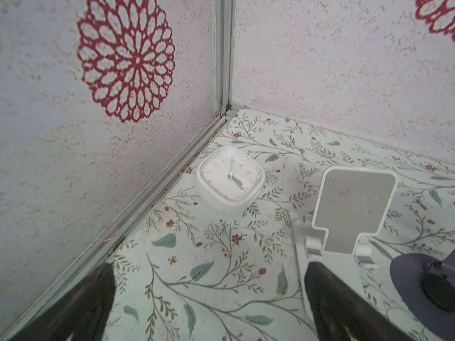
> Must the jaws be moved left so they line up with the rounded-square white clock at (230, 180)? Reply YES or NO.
NO
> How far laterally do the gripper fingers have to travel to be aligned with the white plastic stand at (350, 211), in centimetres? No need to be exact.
13 centimetres right
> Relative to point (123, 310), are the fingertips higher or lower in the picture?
higher
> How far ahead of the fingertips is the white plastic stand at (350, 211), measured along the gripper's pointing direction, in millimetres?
89 millimetres
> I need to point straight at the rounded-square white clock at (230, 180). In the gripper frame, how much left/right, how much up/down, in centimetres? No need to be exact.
2 centimetres right, then 7 centimetres down
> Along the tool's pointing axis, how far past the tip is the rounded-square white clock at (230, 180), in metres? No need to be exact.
0.19 metres
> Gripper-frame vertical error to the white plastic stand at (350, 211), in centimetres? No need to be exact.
4 centimetres down
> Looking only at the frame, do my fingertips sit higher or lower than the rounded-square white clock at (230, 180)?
lower
